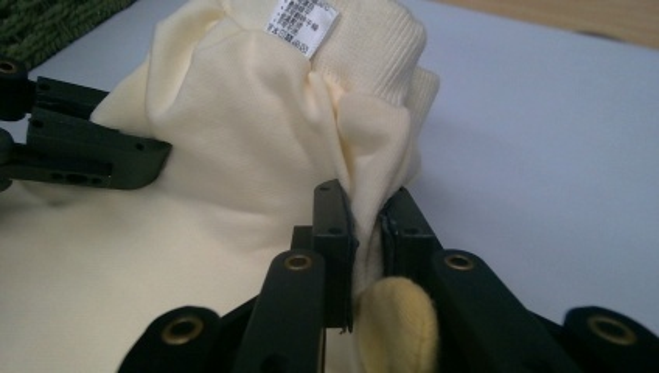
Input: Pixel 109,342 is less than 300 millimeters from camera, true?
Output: Yep.
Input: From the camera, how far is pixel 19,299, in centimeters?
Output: 13.5 centimeters or so.
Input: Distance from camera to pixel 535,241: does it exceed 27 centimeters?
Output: Nope.
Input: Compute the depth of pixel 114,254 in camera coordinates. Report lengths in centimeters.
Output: 12.2 centimeters, roughly.
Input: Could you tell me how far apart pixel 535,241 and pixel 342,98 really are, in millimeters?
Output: Looks like 100 millimeters.
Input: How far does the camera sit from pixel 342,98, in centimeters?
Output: 8.3 centimeters or so.
